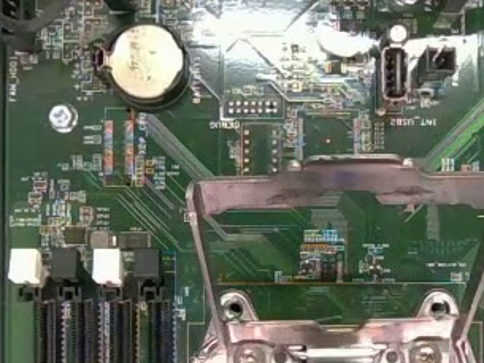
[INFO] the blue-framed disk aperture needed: not in view
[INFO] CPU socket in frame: yes
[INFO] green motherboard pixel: (276, 62)
